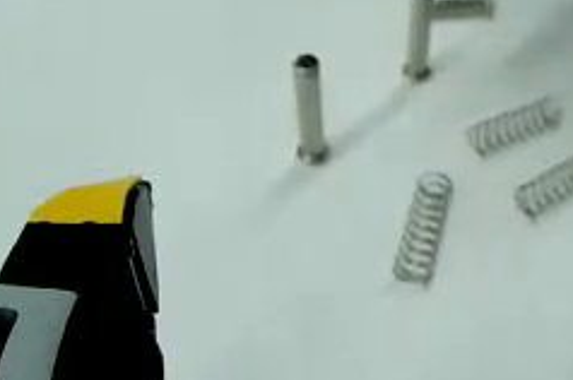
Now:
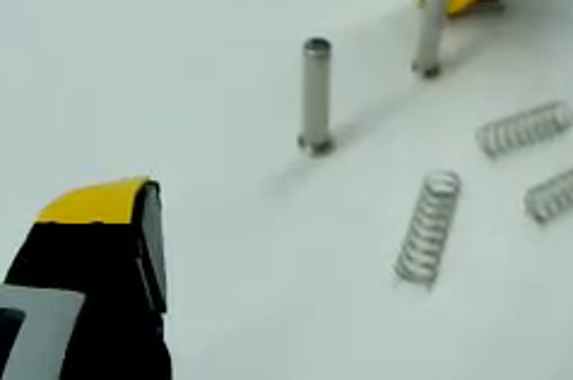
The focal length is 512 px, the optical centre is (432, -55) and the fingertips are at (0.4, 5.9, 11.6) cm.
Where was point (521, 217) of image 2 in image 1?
[512, 213]
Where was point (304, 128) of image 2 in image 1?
[301, 140]
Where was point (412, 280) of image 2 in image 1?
[409, 280]
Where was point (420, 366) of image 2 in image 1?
[418, 362]
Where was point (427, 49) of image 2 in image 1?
[417, 52]
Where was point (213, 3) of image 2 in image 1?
[205, 20]
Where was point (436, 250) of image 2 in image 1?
[431, 250]
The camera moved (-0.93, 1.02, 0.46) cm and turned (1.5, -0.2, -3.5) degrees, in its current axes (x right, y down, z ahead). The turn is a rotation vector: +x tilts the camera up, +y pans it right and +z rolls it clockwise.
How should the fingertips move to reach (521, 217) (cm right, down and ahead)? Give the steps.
Match in image 1: (512, 213)
Lens distortion: too large to triangulate
Depth ≈ 19.7 cm
Right of the camera ≈ 3.8 cm
Down from the camera ≈ 11.8 cm
Offset = (right, down, depth) − fingertips = (3.8, 11.8, 19.7) − (0.4, 5.9, 11.6) = (3.4, 5.9, 8.1) cm
Is that point where the fingertips would close? no
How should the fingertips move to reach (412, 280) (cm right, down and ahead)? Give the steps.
Match in image 1: (409, 280)
Lens distortion: too large to triangulate
Depth ≈ 16.1 cm
Right of the camera ≈ -0.7 cm
Down from the camera ≈ 12.5 cm
Offset = (right, down, depth) − fingertips = (-0.7, 12.5, 16.1) − (0.4, 5.9, 11.6) = (-1.1, 6.6, 4.5) cm
Is that point where the fingertips would close? no
